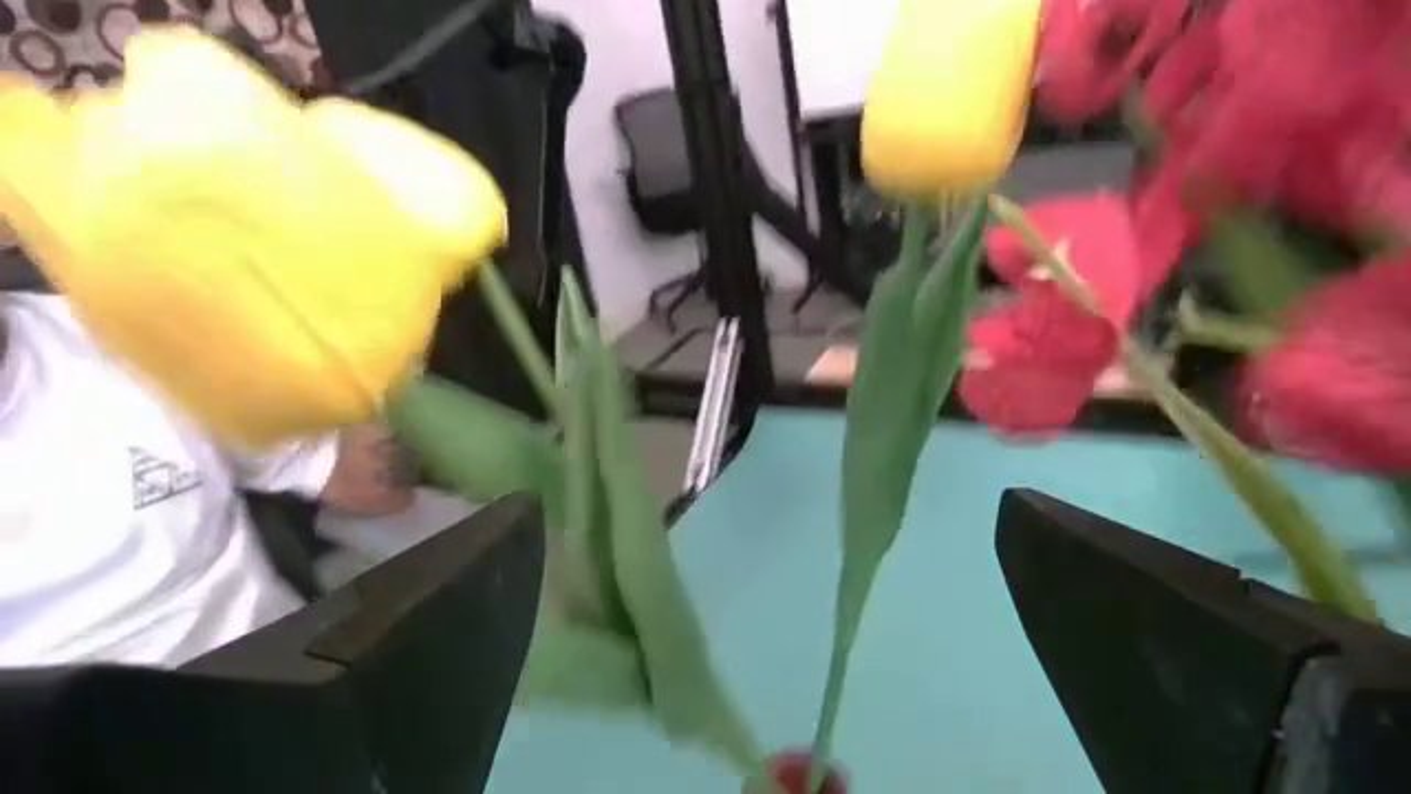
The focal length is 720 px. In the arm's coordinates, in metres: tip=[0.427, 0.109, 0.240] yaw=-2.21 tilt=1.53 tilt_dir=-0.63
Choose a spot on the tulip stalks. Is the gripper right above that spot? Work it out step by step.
Tulip stalks: at (871, 508)
Going straight down, the gripper lands: below the image
Offset right in the image ~ 0.020 m
Offset up in the image ~ 0.049 m
Image right, in the arm's axes = (cos(yaw), sin(yaw)) = (cos(-2.21), sin(-2.21)) = (-0.597, -0.803)
Image up, in the arm's axes = (-sin(yaw), cos(yaw)) = (0.803, -0.597)
Move = offset right * image right + offset up * image up = 0.020 * (-0.597, -0.803) + 0.049 * (0.803, -0.597) = (0.027, -0.045) m
New position = tip + move = (0.427, 0.109) + (0.027, -0.045) = (0.454, 0.064) m
Length of the move = sqrt(0.027**2 + (-0.045)**2) = 0.052 m
Lined up (within 0.02 m)? 0.052 >= 0.02, so no
